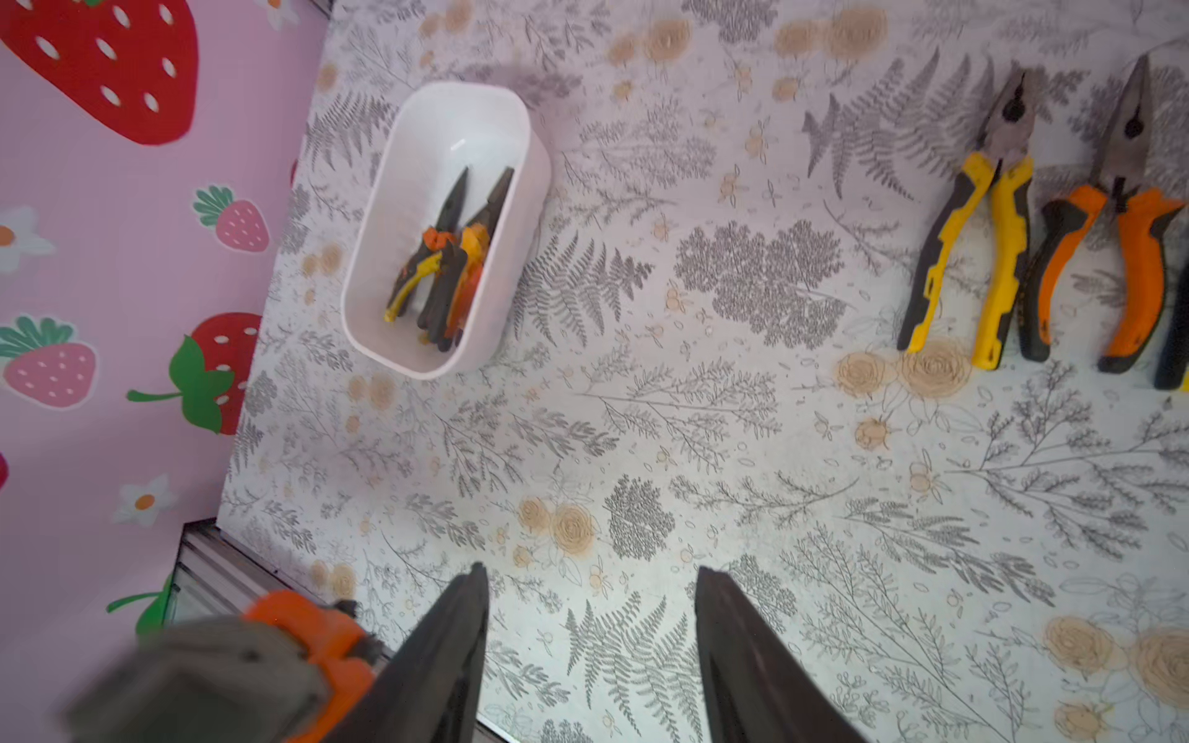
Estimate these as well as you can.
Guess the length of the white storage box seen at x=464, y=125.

I'd put the white storage box seen at x=464, y=125 at 26.2 centimeters.

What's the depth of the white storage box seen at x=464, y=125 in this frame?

Depth: 43.2 centimeters.

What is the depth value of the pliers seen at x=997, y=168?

It's about 26.0 centimeters away.

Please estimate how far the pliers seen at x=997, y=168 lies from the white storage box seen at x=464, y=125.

Best guess: 43.4 centimeters.

